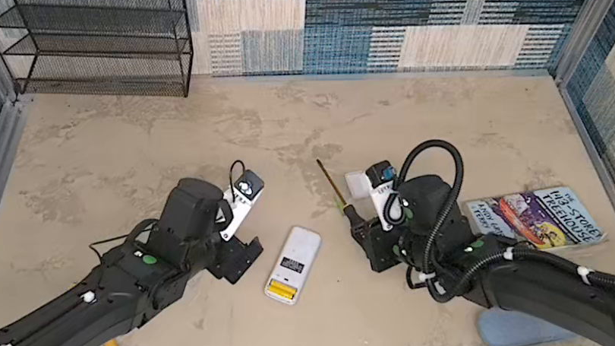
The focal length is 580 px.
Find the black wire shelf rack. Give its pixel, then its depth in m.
(69, 8), 1.130 m
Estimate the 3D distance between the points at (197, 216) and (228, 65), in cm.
63.1
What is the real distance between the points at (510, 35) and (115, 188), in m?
0.861
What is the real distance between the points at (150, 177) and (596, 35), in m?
0.926
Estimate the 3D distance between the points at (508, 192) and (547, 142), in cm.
18.4
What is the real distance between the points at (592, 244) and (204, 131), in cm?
71.2
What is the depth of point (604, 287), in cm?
52.4
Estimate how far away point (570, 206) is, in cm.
100.4
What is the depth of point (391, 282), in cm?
94.3
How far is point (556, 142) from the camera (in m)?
1.142
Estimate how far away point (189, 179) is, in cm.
69.8
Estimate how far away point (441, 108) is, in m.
1.189
